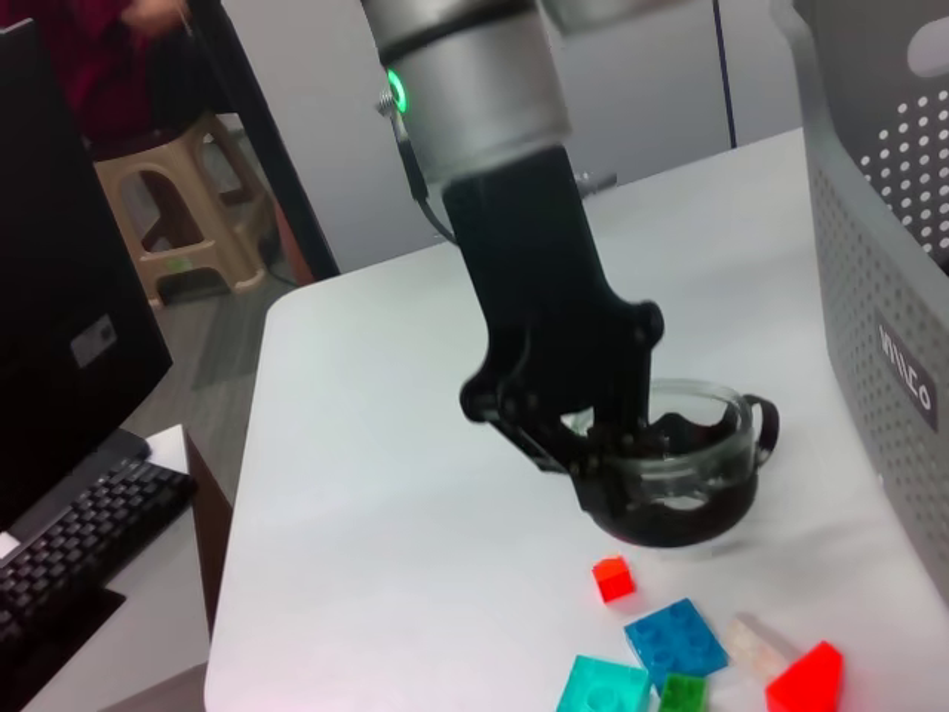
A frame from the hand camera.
* **the blue block at (673, 641) span across:** 31mm
* **nearer to lens (the green block at (687, 690) / the keyboard):** The green block
* **camera-to-blue block at (673, 641) distance:** 370mm
